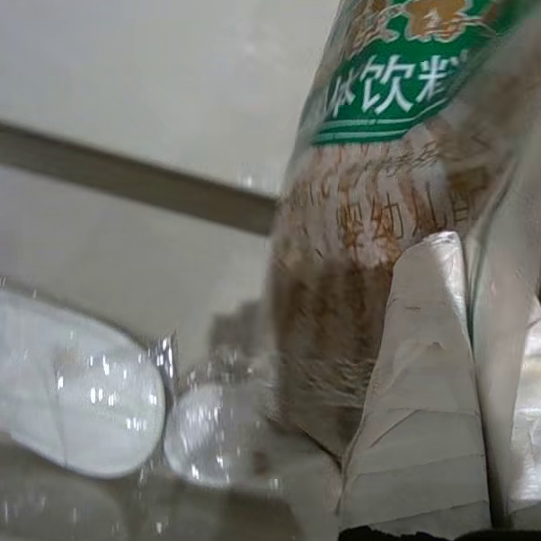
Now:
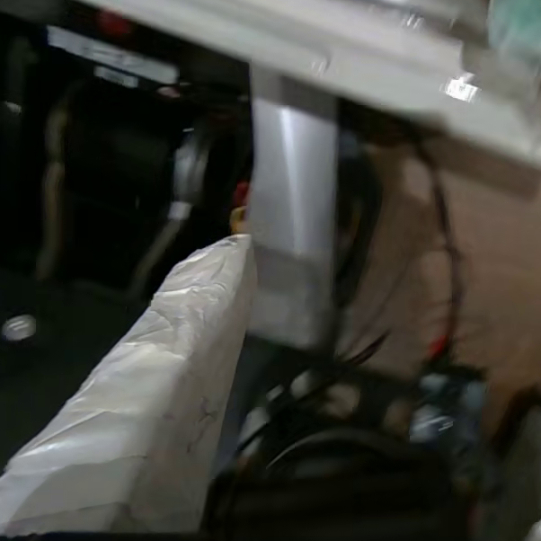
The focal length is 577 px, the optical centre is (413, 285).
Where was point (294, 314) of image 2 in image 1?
out of view
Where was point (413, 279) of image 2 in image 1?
out of view
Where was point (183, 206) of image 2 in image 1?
out of view
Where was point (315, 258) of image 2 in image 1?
out of view
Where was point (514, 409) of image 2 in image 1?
out of view
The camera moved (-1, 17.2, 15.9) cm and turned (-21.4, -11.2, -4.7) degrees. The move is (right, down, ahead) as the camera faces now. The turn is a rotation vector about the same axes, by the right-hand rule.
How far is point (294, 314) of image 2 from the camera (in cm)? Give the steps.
Match in image 1: out of view, so can't triangulate
Estimated depth ~ 66.7 cm
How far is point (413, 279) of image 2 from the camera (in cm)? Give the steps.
Match in image 1: out of view, so can't triangulate
Estimated depth ~ 92.0 cm
